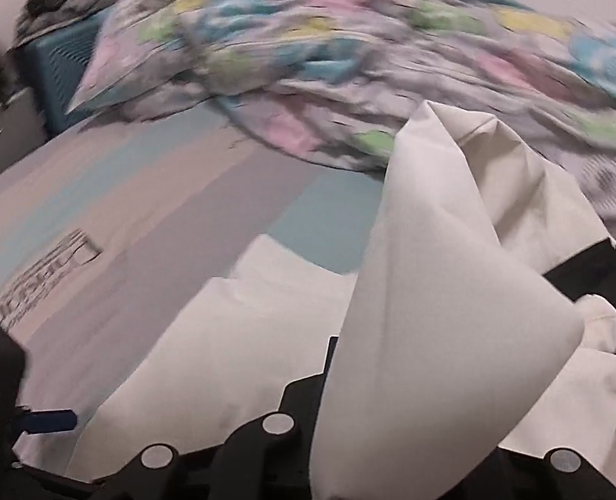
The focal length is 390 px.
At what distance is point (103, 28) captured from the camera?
0.724m

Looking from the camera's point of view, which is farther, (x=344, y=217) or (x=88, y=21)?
(x=88, y=21)

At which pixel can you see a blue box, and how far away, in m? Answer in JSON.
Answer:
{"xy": [62, 57], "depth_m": 0.789}

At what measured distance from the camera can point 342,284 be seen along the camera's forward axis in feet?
1.417

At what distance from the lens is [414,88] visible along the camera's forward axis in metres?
0.505

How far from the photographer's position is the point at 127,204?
1.866 ft

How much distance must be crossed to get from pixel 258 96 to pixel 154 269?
1.233ft

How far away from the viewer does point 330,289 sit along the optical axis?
0.427m

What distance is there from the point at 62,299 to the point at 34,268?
0.100 m

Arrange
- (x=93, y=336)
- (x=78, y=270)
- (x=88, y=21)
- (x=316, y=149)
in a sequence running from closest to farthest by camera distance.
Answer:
(x=93, y=336)
(x=78, y=270)
(x=316, y=149)
(x=88, y=21)

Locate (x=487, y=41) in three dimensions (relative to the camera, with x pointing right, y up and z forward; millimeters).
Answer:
(251, 308, 464)

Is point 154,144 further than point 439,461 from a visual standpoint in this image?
Yes

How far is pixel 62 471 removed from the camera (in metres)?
0.257

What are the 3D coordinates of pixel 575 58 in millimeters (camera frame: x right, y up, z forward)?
(361, 273, 397)

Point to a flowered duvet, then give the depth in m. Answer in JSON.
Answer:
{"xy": [342, 52], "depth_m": 0.534}

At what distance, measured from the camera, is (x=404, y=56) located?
0.537 meters

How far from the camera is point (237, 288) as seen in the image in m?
0.432

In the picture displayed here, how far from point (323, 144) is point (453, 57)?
0.818 feet

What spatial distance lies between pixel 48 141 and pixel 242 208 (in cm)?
74.4
